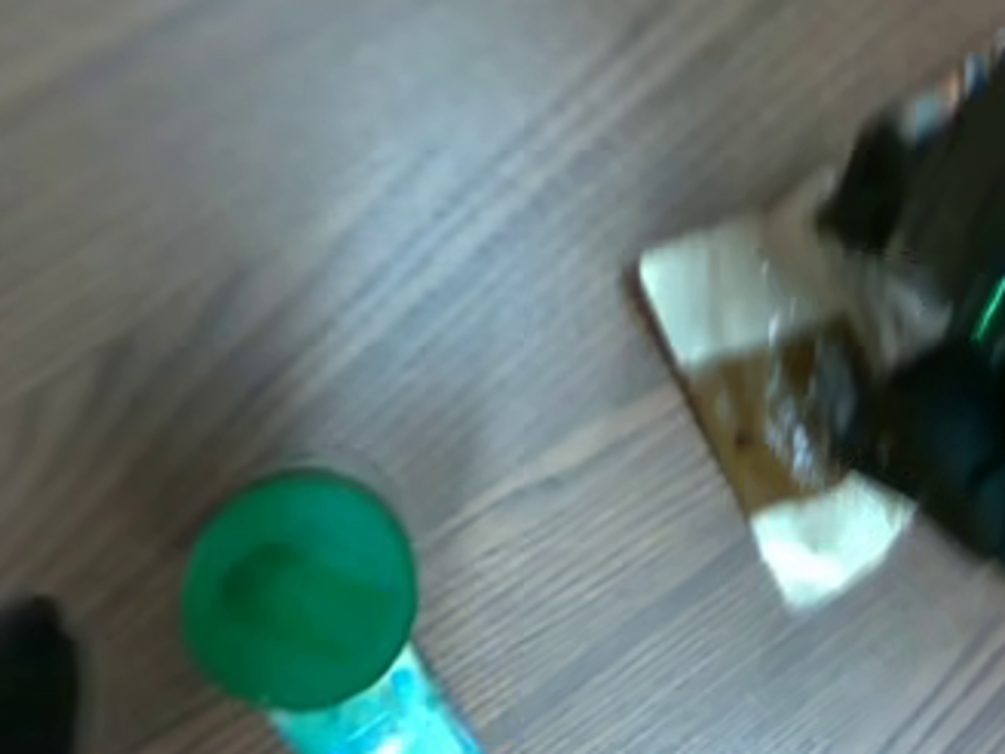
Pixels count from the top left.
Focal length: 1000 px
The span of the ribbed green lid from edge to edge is 6.4cm.
